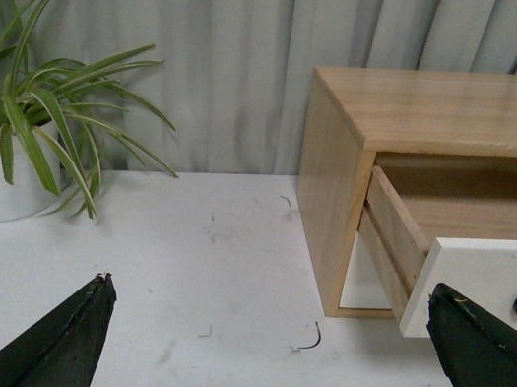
Tell me whether the drawer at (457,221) sits left of the fingers. Answer: No.
Ignoring left-right and up-down, how far ahead of the fingers along the gripper's axis is the drawer? Say it as you would aloud. Answer: Twenty-three centimetres.
